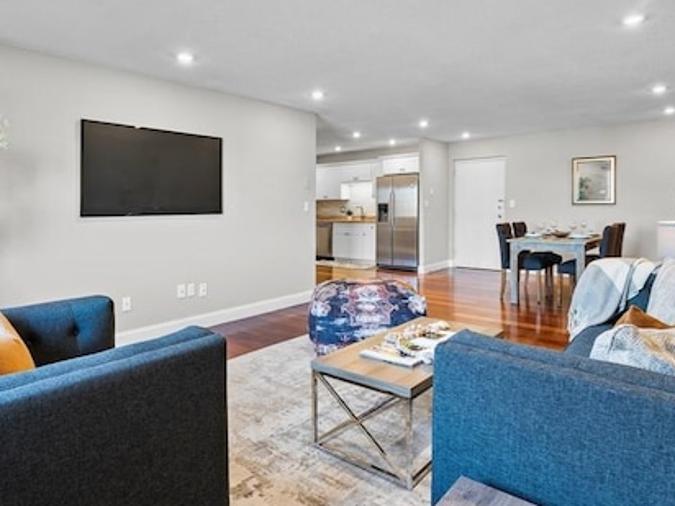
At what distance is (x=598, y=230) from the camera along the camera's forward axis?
22.5 feet

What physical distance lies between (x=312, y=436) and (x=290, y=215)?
3295mm

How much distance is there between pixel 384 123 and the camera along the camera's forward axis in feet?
20.6

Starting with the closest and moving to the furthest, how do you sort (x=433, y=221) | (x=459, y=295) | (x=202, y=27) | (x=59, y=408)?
(x=59, y=408) < (x=202, y=27) < (x=459, y=295) < (x=433, y=221)

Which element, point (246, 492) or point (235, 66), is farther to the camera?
point (235, 66)

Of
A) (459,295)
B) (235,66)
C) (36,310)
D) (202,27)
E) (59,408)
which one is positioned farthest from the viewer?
(459,295)

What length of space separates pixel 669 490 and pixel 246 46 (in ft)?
10.9

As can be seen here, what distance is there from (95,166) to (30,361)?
2.56 meters

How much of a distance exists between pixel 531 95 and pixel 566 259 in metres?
2.39

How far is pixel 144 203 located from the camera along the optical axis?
4.02 m

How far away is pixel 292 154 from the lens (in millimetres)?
5345

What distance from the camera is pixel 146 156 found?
399cm

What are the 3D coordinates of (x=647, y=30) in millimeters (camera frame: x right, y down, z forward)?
(2096, -1507, 3017)

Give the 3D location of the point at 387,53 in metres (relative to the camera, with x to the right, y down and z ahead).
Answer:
(0.38, -1.53, 3.44)

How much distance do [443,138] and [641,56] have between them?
4.26m

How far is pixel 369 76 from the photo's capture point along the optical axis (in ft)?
13.2

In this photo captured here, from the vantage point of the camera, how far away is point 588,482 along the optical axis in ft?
3.24

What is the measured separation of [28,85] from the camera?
131 inches

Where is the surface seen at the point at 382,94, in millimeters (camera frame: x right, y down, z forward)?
(467, -1649, 4680)

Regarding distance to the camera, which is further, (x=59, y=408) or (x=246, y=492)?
(x=246, y=492)

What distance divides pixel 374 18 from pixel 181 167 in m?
2.31

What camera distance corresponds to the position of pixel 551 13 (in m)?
2.75

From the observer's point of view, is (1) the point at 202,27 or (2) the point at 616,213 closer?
(1) the point at 202,27
